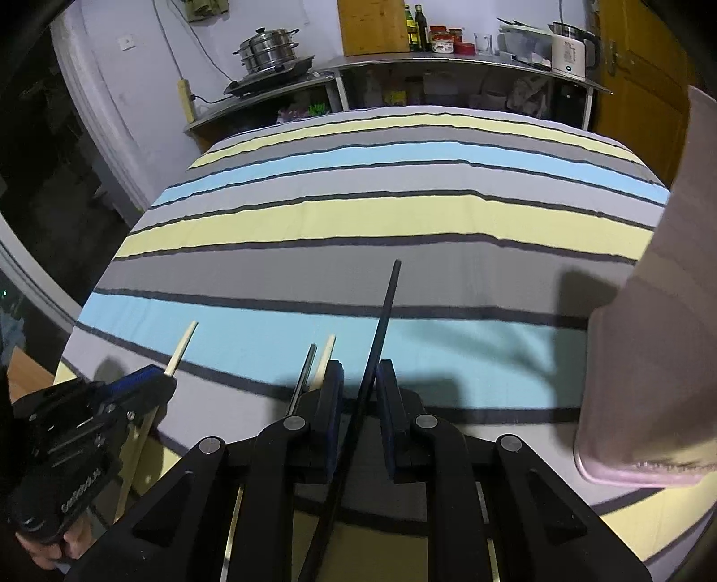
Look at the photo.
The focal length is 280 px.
The camera is separated from the point at (478, 239) by 15.7 cm.
Comparing the point at (135, 274) with the point at (314, 314), the object at greater depth is the point at (135, 274).
From where the picture was taken, the point at (528, 213) is about 16.4 cm away.
The range from the camera to the point at (373, 80) is 95.3 cm.
The depth at the point at (347, 177) is 22.7 cm.
In this image, the depth of the point at (373, 102) is roughly 105.0 cm.
